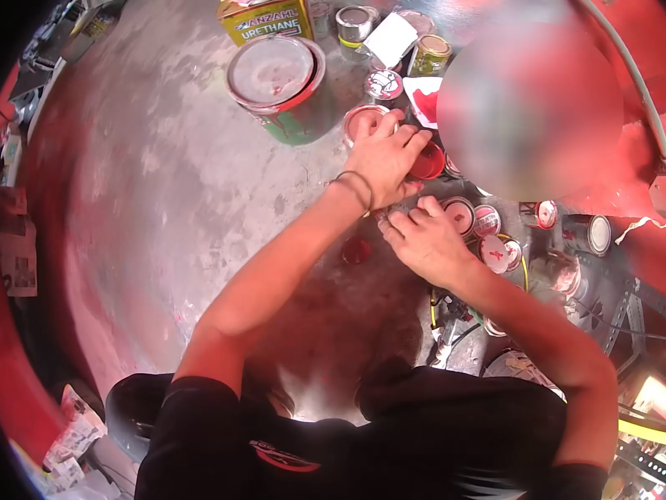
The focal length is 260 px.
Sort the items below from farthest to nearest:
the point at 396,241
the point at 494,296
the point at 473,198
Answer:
the point at 473,198 > the point at 396,241 > the point at 494,296

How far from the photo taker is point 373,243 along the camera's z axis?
54.3 cm

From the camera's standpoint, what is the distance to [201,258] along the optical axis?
602mm

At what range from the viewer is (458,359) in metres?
0.568

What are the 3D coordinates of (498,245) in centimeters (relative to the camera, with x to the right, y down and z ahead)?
(31.8, -1.2, 42.1)

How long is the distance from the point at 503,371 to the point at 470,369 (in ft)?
0.349

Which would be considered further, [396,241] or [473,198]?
[473,198]

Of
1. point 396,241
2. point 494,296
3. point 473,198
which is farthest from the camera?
point 473,198

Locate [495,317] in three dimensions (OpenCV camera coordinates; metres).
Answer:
(0.200, 0.083, 0.265)

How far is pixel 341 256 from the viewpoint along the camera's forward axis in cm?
55.3

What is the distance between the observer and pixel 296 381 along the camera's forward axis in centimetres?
61.2

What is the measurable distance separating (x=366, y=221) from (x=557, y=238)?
534 mm

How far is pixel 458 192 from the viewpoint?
50.5 centimetres

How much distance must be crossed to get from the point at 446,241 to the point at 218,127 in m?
0.597

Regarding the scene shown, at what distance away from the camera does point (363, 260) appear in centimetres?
55.1

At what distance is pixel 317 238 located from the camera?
0.991 ft

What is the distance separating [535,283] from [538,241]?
11.4cm

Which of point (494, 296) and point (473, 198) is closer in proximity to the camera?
point (494, 296)

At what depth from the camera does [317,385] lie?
605mm

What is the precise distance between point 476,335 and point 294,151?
629mm

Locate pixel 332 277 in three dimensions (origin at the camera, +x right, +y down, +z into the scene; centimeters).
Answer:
(-0.1, 6.1, 56.6)

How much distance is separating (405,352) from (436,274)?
32.7 centimetres
